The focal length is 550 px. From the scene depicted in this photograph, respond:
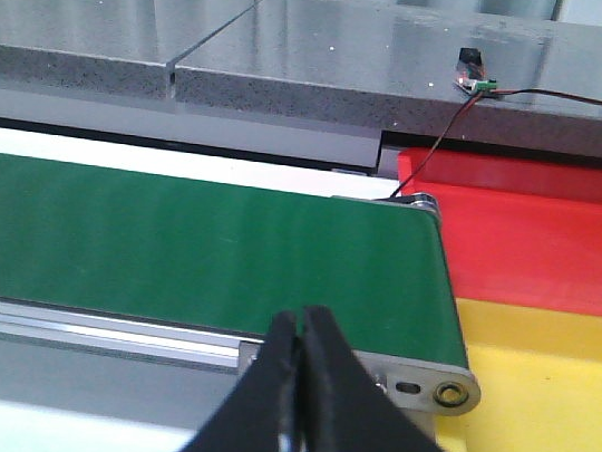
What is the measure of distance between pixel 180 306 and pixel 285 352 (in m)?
0.194

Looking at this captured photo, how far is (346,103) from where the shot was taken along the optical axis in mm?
543

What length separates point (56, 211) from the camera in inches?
13.45

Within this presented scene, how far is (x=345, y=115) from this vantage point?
55.0 centimetres

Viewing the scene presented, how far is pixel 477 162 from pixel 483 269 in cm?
15.6

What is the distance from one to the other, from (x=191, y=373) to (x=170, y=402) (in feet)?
0.074

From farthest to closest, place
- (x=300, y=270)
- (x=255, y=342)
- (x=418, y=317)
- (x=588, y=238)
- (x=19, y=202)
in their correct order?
(x=588, y=238) → (x=19, y=202) → (x=300, y=270) → (x=418, y=317) → (x=255, y=342)

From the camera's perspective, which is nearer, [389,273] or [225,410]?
[225,410]

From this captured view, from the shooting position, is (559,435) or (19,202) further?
(19,202)

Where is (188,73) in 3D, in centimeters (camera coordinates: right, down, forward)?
(-11.3, -15.4, 54.7)

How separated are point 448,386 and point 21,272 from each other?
0.221m

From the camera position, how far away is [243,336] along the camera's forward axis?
266mm

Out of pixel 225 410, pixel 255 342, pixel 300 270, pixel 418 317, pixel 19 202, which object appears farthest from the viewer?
pixel 19 202

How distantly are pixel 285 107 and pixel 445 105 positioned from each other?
0.516 ft

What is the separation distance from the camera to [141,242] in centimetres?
32.2

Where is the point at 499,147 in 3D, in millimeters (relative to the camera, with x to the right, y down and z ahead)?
(203, -80, 562)

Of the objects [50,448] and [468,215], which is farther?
[468,215]

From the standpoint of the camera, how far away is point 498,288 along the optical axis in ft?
1.415

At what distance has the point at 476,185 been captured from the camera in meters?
0.578

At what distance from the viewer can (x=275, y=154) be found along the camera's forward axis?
59.9cm

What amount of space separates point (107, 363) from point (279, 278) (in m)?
0.120

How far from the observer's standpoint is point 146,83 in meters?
0.557

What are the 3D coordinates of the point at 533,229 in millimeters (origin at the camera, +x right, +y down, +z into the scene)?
(216, 3, 517)
